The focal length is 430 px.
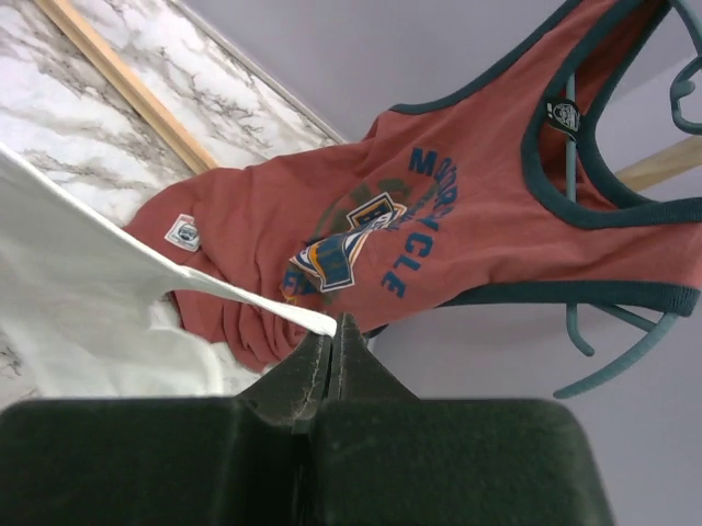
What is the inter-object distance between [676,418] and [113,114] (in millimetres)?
651

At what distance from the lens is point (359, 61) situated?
2.156 feet

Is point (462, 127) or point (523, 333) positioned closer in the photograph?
point (462, 127)

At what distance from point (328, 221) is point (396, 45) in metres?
0.29

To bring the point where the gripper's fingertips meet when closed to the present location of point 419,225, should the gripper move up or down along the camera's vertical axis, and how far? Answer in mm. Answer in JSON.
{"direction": "up", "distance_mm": 55}

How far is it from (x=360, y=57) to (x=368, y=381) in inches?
25.98

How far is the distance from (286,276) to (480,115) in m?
0.27

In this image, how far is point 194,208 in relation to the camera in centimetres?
52.2

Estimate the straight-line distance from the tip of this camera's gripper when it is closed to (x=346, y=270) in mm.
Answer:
278

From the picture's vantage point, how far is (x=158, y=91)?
1.881 ft

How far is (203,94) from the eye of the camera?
616mm

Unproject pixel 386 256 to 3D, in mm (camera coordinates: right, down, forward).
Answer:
(30, -8, 392)

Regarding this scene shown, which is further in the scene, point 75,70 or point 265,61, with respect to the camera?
point 265,61

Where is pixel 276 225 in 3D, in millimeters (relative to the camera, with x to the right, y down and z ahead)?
(-95, -50, 535)

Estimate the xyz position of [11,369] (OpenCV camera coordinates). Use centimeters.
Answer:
(-31.4, 9.6, 39.1)

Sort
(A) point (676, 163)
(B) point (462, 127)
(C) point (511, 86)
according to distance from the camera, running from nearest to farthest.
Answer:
(A) point (676, 163) → (C) point (511, 86) → (B) point (462, 127)

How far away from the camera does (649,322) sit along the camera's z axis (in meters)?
0.24

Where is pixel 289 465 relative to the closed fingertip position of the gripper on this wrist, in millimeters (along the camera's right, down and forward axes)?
(-2, 5, -97)

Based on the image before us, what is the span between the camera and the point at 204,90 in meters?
0.62

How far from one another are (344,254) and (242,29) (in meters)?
0.47

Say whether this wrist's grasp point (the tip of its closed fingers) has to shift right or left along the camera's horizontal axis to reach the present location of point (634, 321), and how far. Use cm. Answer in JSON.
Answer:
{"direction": "right", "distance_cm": 17.0}

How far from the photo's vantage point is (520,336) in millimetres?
487

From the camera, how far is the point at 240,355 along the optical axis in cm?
51.4

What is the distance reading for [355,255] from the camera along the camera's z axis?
0.41 m

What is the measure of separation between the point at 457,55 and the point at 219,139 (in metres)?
0.36

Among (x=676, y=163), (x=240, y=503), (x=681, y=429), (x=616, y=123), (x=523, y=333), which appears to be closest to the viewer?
(x=240, y=503)

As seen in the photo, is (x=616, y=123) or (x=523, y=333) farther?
(x=616, y=123)
